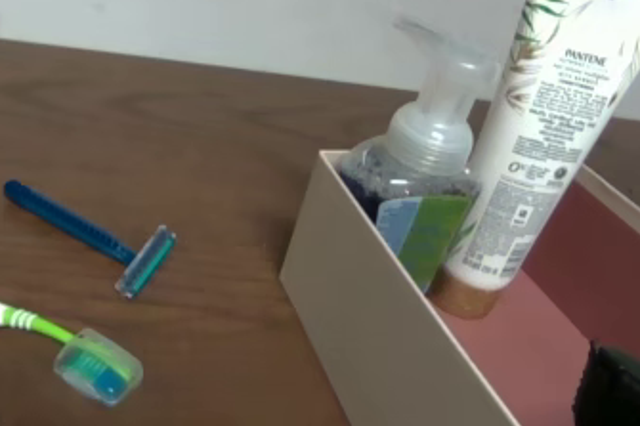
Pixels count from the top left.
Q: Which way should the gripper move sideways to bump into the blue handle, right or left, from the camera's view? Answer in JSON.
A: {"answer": "left"}
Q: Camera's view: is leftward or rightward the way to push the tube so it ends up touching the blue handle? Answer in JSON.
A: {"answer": "leftward"}
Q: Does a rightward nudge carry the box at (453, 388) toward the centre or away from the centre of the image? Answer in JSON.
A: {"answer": "away from the centre"}
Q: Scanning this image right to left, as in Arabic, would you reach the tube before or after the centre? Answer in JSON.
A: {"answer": "before"}
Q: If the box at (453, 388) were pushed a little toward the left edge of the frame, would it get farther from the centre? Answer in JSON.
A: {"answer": "no"}
